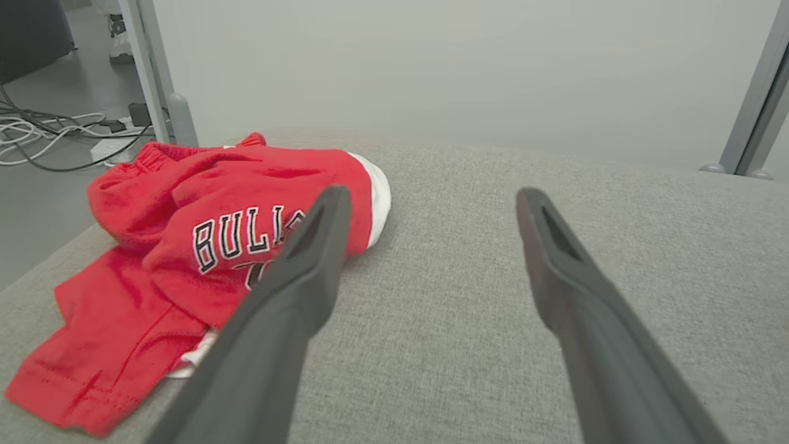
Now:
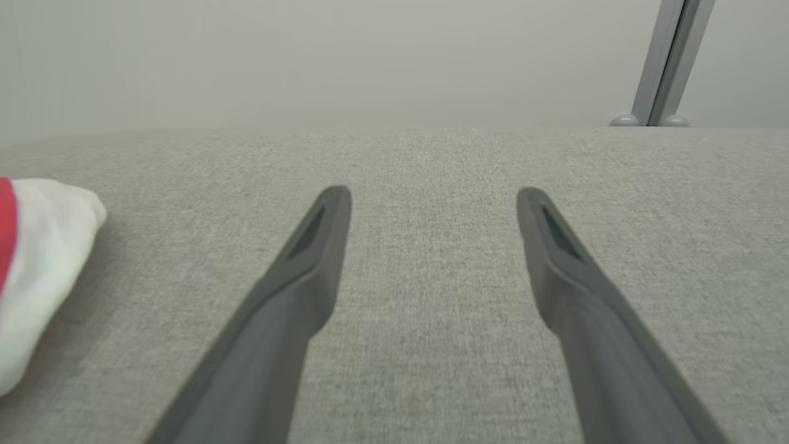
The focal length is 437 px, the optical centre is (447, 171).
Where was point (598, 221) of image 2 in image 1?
[670, 224]
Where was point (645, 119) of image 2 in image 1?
[732, 169]
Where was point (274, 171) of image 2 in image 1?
[460, 169]
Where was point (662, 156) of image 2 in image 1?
[725, 194]
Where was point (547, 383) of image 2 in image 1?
[629, 291]
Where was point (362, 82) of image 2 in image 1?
[490, 112]
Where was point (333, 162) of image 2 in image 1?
[495, 167]
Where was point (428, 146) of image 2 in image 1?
[557, 165]
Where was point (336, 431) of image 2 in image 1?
[523, 290]
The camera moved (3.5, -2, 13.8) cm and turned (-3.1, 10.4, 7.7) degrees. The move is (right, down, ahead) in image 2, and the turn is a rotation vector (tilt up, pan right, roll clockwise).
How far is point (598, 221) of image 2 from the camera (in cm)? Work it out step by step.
Match in image 1: (670, 224)
Lens distortion: small
Without the rotation = (670, 224) rotated by (3.1, -10.4, -7.7) degrees = (580, 174)
Disparity in y = 174 - 221 = -47 px
Pixels from centre = 174 - 171 = 3 px
Depth = (focal length * move down - pixels from centre * move ahead) / disparity = (437 * (-2) - 3 * 13.8) / (-47) = (-874 - 41.4) / (-47) = -915.4 / (-47) = 19.5 cm
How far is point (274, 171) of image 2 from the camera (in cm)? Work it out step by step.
Match in image 1: (460, 169)
Lens distortion: small
Without the rotation = (460, 169) rotated by (3.1, -10.4, -7.7) degrees = (378, 149)
Disparity in x = 378 - 274 = 104 px
Pixels from centre = 378 - 447 = -69 px
Depth = (focal length * move right - pixels from centre * move ahead) / disparity = (437 * 3.5 - (-69) * 13.8) / 104 = (1529.5 - (-952.2)) / 104 = 2481.7 / 104 = 23.9 cm
